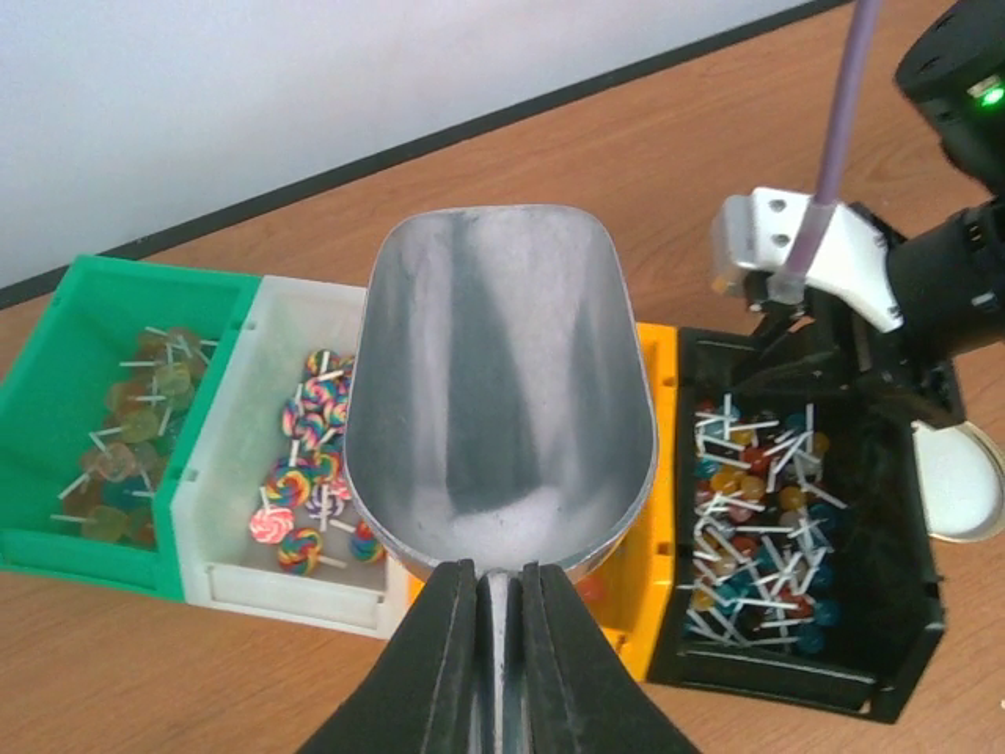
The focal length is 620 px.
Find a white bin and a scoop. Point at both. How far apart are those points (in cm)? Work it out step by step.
White bin: pixel (231, 572), depth: about 31.2 cm
Scoop: pixel (500, 431), depth: about 12.8 cm
Gap across the image: about 16.2 cm
Depth gap = 31.2 - 12.8 = 18.4 cm
Total distance = sqrt(gap across the image^2 + depth gap^2) = sqrt(16.2^2 + 18.4^2) = 24.5 cm
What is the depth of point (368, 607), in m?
0.30
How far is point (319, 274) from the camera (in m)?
0.46
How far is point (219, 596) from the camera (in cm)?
31.6
